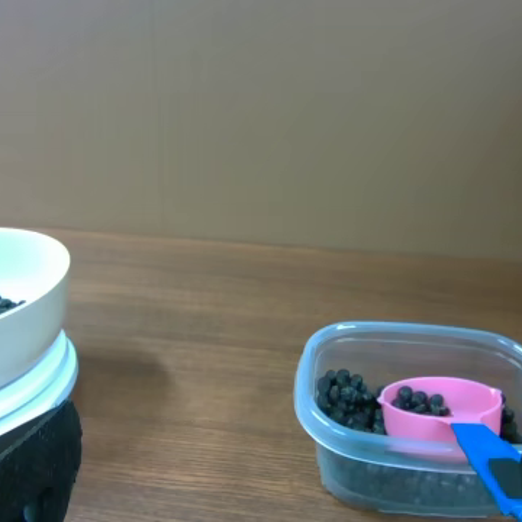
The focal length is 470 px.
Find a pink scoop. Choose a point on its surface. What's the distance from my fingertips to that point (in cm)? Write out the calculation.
Where the fingertips would meet: at (308, 432), depth ≈ 9.5 cm
Pink scoop: at (470, 398), depth ≈ 31.9 cm
Ahead = object depth - fingertip depth = 31.9 - 9.5 = 22.4 cm
Right of the fingertips ≈ 11.0 cm
Down from the fingertips ≈ 5.9 cm
Distance = √(ahead² + right² + down²) = √(22.4² + 11.0² + 5.9²) = 25.6 cm
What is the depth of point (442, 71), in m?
0.54
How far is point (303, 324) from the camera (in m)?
0.47
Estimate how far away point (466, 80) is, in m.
0.54
